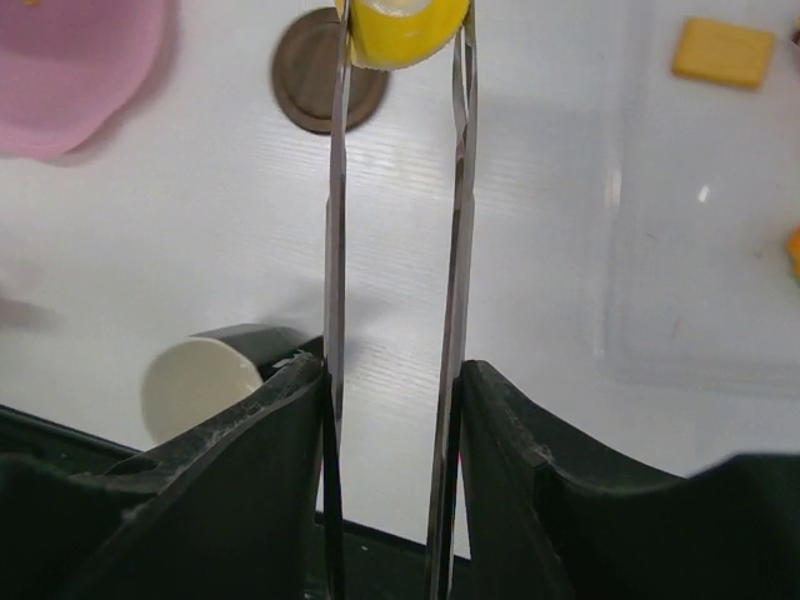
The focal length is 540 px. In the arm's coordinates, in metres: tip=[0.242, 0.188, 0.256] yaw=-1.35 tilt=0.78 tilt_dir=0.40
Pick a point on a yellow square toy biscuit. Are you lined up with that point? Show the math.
Yellow square toy biscuit: pixel (723, 50)
Where the gripper would land, going straight down: (456, 287)
Error right in the picture ≈ 0.169 m
Error up in the picture ≈ 0.157 m
Picture right, in the arm's axes = (cos(yaw), sin(yaw)) = (cos(-1.35), sin(-1.35)) = (0.219, -0.976)
Picture up, in the arm's axes = (-sin(yaw), cos(yaw)) = (0.976, 0.219)
Move = error right · picture right + error up · picture up = 0.169 · (0.219, -0.976) + 0.157 · (0.976, 0.219) = (0.190, -0.131) m
Target = tip + move = (0.242, 0.188) + (0.190, -0.131) = (0.432, 0.057) m
Length of the move = √(0.190² + (-0.131)²) = 0.231 m
Lined up (within 0.02 m)? 0.231 ≥ 0.02, so no
